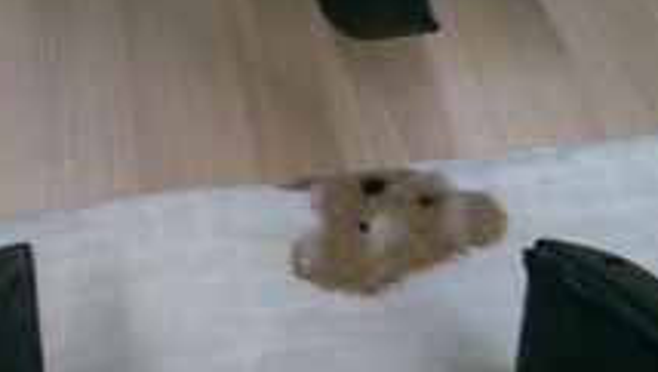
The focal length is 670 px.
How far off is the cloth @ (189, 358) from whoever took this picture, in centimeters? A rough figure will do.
11 cm
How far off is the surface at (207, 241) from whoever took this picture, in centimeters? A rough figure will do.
12 cm
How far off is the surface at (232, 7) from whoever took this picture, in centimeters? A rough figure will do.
18 cm
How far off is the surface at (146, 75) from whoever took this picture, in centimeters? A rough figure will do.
16 cm
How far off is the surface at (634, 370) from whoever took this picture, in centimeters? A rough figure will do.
7 cm
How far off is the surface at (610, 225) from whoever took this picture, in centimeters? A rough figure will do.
13 cm
